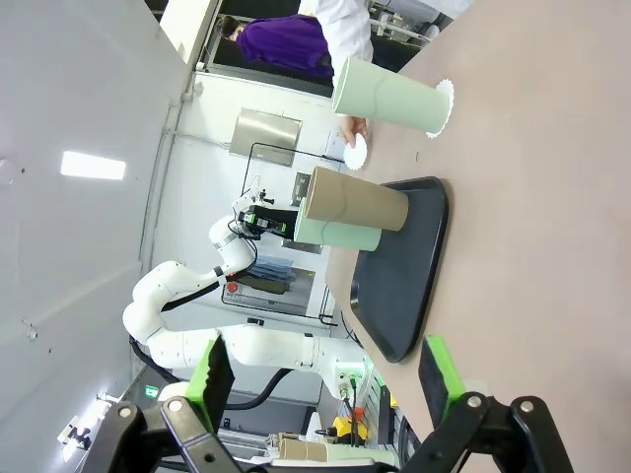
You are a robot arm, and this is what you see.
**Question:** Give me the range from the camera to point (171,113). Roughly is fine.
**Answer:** 3.8 metres

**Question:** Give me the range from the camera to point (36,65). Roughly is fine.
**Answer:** 1.4 metres

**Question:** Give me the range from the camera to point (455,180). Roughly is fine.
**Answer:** 0.4 metres

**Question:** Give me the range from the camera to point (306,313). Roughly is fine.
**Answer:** 4.4 metres

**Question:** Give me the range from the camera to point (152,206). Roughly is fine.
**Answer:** 3.9 metres

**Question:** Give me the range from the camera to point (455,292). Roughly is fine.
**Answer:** 0.4 metres

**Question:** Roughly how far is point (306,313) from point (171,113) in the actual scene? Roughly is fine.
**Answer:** 2.9 metres

